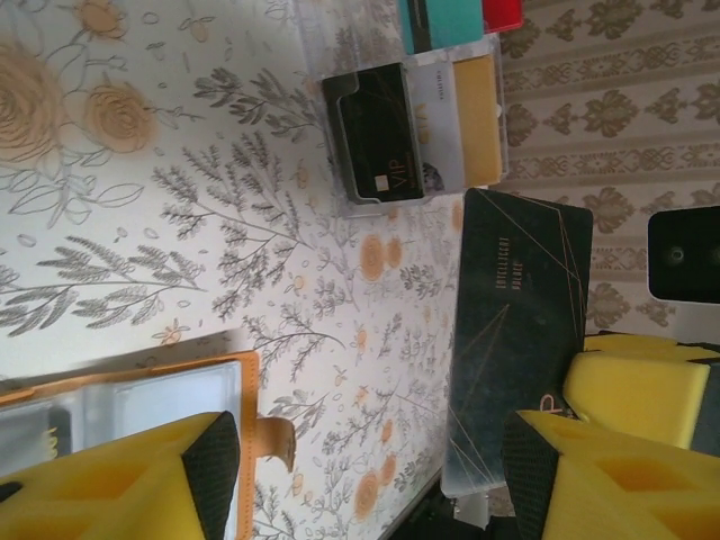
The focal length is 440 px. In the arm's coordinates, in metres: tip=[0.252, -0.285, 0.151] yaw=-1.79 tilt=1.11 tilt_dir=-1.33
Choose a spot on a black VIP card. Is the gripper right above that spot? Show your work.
Black VIP card: pixel (379, 133)
Where the gripper would land: (48, 361)
Gap right in the picture ≈ 0.187 m
Gap up in the picture ≈ 0.118 m
Picture right, in the arm's axes = (cos(yaw), sin(yaw)) = (cos(-1.79), sin(-1.79)) = (-0.217, -0.976)
Picture up, in the arm's axes = (-sin(yaw), cos(yaw)) = (0.976, -0.217)
Move = gap right × picture right + gap up × picture up = 0.187 × (-0.217, -0.976) + 0.118 × (0.976, -0.217) = (0.075, -0.208) m
Target = tip + move = (0.252, -0.285) + (0.075, -0.208) = (0.327, -0.493) m
Length of the move = √(0.075² + (-0.208)²) = 0.221 m
Lined up (within 0.02 m)? 0.221 ≥ 0.02, so no
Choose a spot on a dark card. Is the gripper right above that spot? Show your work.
Dark card: pixel (519, 326)
Where the gripper would land: (48, 361)
Gap right in the picture ≈ 0.053 m
Gap up in the picture ≈ 0.016 m
Picture right, in the arm's axes = (cos(yaw), sin(yaw)) = (cos(-1.79), sin(-1.79)) = (-0.217, -0.976)
Picture up, in the arm's axes = (-sin(yaw), cos(yaw)) = (0.976, -0.217)
Move = gap right × picture right + gap up × picture up = 0.053 × (-0.217, -0.976) + 0.016 × (0.976, -0.217) = (0.004, -0.055) m
Target = tip + move = (0.252, -0.285) + (0.004, -0.055) = (0.256, -0.340) m
Length of the move = √(0.004² + (-0.055)²) = 0.055 m
Lined up (within 0.02 m)? 0.055 ≥ 0.02, so no
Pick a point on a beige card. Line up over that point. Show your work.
Beige card: pixel (478, 117)
Where the gripper would land: (48, 361)
Gap right in the picture ≈ 0.231 m
Gap up in the picture ≈ 0.131 m
Picture right, in the arm's axes = (cos(yaw), sin(yaw)) = (cos(-1.79), sin(-1.79)) = (-0.217, -0.976)
Picture up, in the arm's axes = (-sin(yaw), cos(yaw)) = (0.976, -0.217)
Move = gap right × picture right + gap up × picture up = 0.231 × (-0.217, -0.976) + 0.131 × (0.976, -0.217) = (0.078, -0.254) m
Target = tip + move = (0.252, -0.285) + (0.078, -0.254) = (0.330, -0.539) m
Length of the move = √(0.078² + (-0.254)²) = 0.266 m
Lined up before the move (within 0.02 m)? 0.266 ≥ 0.02, so no
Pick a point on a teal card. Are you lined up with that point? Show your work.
Teal card: pixel (444, 17)
Where the gripper would land: (48, 361)
Gap right in the picture ≈ 0.209 m
Gap up in the picture ≈ 0.196 m
Picture right, in the arm's axes = (cos(yaw), sin(yaw)) = (cos(-1.79), sin(-1.79)) = (-0.217, -0.976)
Picture up, in the arm's axes = (-sin(yaw), cos(yaw)) = (0.976, -0.217)
Move = gap right × picture right + gap up × picture up = 0.209 × (-0.217, -0.976) + 0.196 × (0.976, -0.217) = (0.146, -0.247) m
Target = tip + move = (0.252, -0.285) + (0.146, -0.247) = (0.398, -0.532) m
Length of the move = √(0.146² + (-0.247)²) = 0.287 m
Lined up (within 0.02 m)? 0.287 ≥ 0.02, so no
